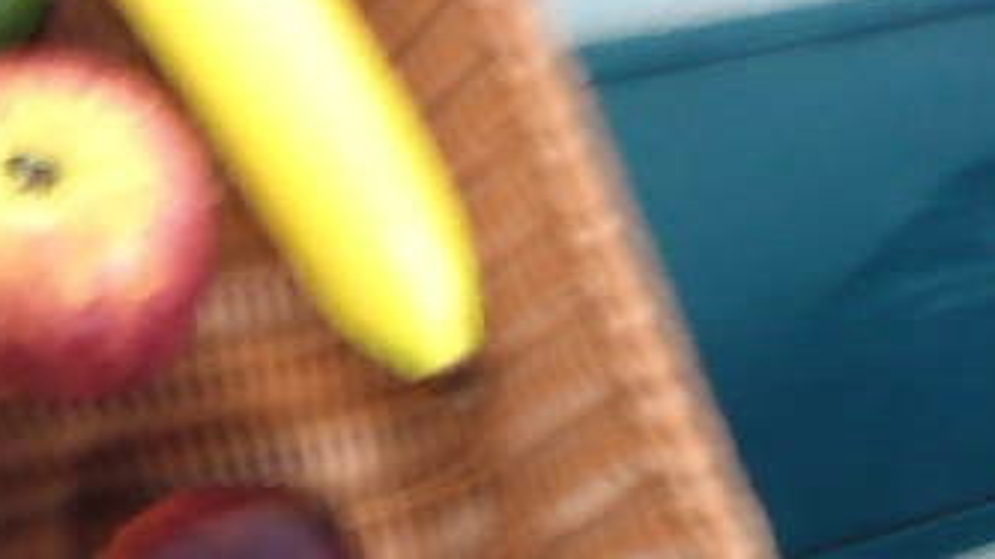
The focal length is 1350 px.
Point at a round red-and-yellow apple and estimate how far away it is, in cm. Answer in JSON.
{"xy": [34, 216], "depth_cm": 25.1}
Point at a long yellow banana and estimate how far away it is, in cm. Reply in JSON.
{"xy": [189, 7], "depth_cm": 28.7}
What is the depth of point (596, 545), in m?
0.300
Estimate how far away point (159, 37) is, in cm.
29.1
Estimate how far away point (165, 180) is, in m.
0.263
